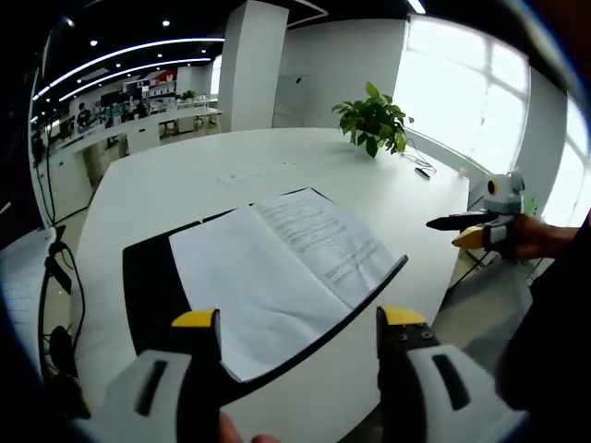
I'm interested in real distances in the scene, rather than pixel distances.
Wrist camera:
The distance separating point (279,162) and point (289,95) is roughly 3.083 m.
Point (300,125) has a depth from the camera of 3.117 m.
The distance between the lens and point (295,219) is 0.403 m.
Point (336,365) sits 0.193 m from the camera.
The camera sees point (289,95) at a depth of 2.967 m.
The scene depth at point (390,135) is 0.735 m.
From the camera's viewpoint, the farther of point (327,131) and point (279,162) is point (327,131).
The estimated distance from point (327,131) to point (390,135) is 0.678 m.
